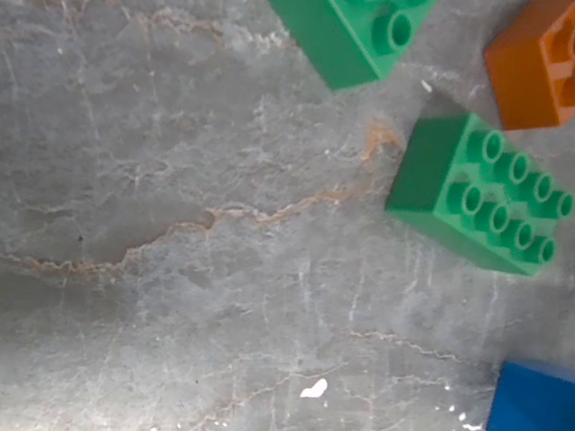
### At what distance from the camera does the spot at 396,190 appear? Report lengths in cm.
19 centimetres

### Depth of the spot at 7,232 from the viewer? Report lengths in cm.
11 centimetres

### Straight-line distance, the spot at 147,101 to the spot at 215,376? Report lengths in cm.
8 centimetres

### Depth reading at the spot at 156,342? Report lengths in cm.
14 centimetres

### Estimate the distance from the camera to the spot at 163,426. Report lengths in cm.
14 centimetres

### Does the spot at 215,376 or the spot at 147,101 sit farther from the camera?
The spot at 215,376

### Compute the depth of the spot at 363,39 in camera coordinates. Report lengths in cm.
15 centimetres

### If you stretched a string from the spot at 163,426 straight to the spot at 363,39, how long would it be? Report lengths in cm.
12 centimetres

